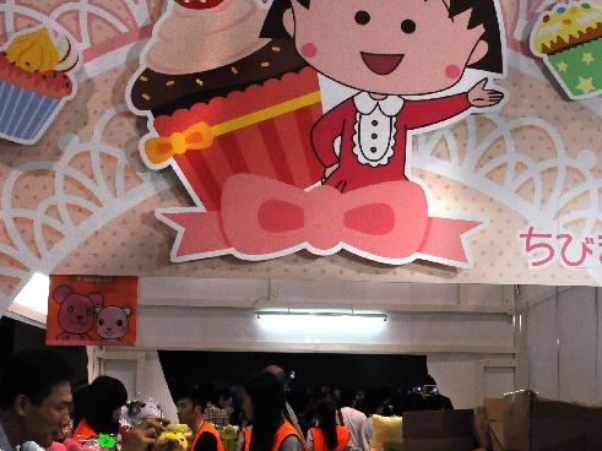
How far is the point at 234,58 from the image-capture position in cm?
471

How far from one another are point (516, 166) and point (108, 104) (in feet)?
6.70

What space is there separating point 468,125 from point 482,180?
0.94 feet

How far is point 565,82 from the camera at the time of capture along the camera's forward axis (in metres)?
4.77

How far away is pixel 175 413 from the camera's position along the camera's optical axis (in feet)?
18.7

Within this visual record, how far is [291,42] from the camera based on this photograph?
473 centimetres

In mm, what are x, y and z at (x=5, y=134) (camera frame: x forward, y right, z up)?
(4623, -1400, 430)

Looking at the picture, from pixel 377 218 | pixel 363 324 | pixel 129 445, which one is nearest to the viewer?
pixel 129 445

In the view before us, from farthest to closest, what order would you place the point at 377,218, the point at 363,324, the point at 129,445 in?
the point at 363,324 → the point at 377,218 → the point at 129,445

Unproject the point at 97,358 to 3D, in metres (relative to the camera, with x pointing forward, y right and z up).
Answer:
(5.48, -1.17, -0.77)

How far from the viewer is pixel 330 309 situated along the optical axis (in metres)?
5.77

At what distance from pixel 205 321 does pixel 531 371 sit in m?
2.10

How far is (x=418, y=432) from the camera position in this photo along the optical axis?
5620 mm

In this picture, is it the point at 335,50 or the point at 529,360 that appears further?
the point at 529,360

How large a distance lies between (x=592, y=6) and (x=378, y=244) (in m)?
1.67

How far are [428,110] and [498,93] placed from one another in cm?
38

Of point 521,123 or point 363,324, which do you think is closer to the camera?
point 521,123

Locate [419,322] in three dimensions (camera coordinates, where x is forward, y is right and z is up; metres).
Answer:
(5.64, 0.72, -0.59)

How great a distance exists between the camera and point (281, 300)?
5739 mm

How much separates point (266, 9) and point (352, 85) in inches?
22.3

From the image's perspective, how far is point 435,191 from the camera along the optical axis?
468 cm

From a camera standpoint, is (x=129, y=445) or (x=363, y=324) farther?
(x=363, y=324)

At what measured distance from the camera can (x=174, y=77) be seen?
184 inches
